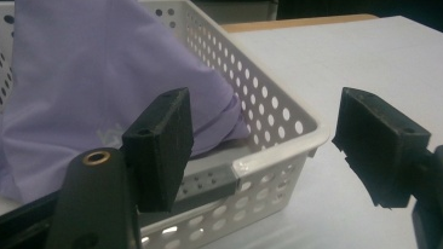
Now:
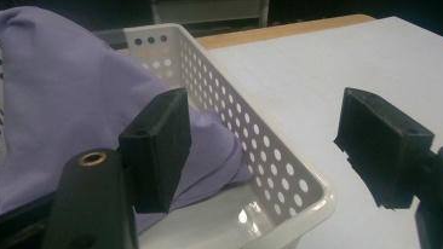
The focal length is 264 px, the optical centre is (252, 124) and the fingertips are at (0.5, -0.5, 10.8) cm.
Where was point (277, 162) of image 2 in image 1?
[274, 111]
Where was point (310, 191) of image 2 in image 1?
[305, 130]
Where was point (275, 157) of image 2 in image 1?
[272, 106]
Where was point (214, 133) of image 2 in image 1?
[214, 80]
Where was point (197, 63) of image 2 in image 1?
[202, 33]
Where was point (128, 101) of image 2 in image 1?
[132, 42]
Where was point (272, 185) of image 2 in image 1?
[269, 138]
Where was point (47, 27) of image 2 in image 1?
out of view
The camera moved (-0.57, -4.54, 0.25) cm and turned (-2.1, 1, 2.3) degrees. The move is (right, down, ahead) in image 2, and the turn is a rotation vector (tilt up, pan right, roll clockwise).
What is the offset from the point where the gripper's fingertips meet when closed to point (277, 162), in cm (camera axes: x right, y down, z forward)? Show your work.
Match in image 1: (274, 111)
Lens distortion: small
With the camera's turn undone = (274, 111) rotated by (2.1, -1, -2.3) degrees = (269, 101)
Parallax in y = 101 - 162 = -61 px
Pixels from centre = 101 - 124 = -23 px
Depth = (focal length * move down - pixels from centre * move ahead) / parallax = (264 * (-4.54) - (-23) * 0.25) / (-61) = (-1198.56 - (-5.75)) / (-61) = -1192.81 / (-61) = 19.6 cm
Right of the camera = (x - centre x) * depth / focal length = (277 - 252) * 19.6 / 264 = 1.9 cm
Down from the camera = (y - centre y) * depth / focal length = (162 - 124) * 19.6 / 264 = 2.8 cm
From the fingertips = (right, down, depth) - fingertips = (1.9, 2.8, 19.6) - (0.5, -0.5, 10.8) = (1.4, 3.3, 8.8) cm
Between the fingers? no
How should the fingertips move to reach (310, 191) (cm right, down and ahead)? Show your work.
Match in image 1: (305, 130)
Lens distortion: small
With the camera's turn undone = (305, 130) rotated by (2.1, -1, -2.3) degrees = (300, 118)
Parallax in y = 118 - 191 = -73 px
Pixels from centre = 118 - 124 = -6 px
Depth = (focal length * move down - pixels from centre * move ahead) / parallax = (264 * (-4.54) - (-6) * 0.25) / (-73) = (-1198.56 - (-1.5)) / (-73) = -1197.06 / (-73) = 16.4 cm
Right of the camera = (x - centre x) * depth / focal length = (310 - 252) * 16.4 / 264 = 3.6 cm
Down from the camera = (y - centre y) * depth / focal length = (191 - 124) * 16.4 / 264 = 4.2 cm
From the fingertips = (right, down, depth) - fingertips = (3.6, 4.2, 16.4) - (0.5, -0.5, 10.8) = (3.1, 4.7, 5.6) cm
Between the fingers? no
